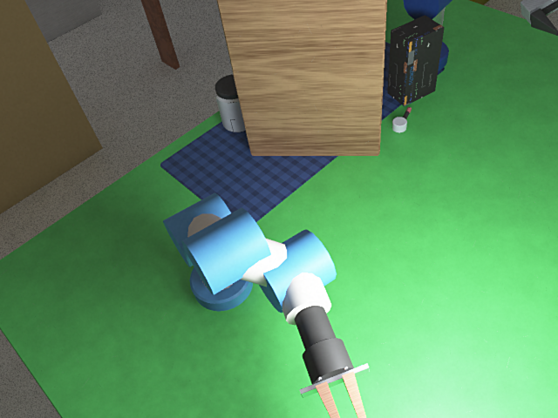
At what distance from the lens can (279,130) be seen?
108.7 cm

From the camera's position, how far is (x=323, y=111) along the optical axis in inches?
40.62

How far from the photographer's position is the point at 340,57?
0.931 metres

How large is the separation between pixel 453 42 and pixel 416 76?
0.928 ft

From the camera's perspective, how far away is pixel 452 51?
4.325 ft

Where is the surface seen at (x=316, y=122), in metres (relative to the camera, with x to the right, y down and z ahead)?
(0.077, -0.180, 1.057)

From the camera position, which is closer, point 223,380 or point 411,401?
point 411,401

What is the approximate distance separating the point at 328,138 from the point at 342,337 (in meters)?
0.434

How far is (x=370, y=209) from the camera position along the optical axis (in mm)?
1020

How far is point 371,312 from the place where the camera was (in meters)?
0.878

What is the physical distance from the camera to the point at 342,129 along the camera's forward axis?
3.489 feet

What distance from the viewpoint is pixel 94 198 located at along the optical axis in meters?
1.131

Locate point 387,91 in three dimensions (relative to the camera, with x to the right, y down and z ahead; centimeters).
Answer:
(26.4, -28.7, 123.4)

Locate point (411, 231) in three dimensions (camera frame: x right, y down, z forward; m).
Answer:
(0.255, 0.043, 0.975)

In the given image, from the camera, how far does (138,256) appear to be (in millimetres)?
1015

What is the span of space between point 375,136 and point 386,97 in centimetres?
20.8

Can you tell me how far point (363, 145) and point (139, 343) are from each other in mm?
594

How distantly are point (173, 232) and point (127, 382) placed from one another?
280 mm

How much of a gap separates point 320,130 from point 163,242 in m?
0.396
